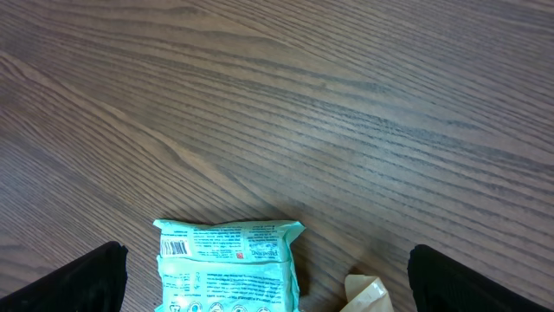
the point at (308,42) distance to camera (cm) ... 23.9
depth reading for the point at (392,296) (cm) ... 21.2
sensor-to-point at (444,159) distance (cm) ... 21.2
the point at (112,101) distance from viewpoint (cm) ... 27.0
